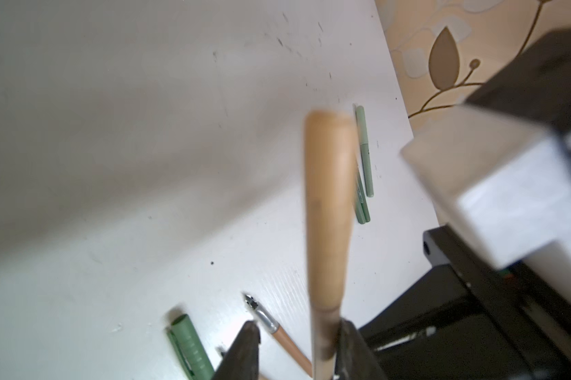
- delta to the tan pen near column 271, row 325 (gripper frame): Left: 2.6 cm, down: 11.3 cm, forward: 9.1 cm
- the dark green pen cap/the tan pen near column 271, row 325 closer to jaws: The dark green pen cap
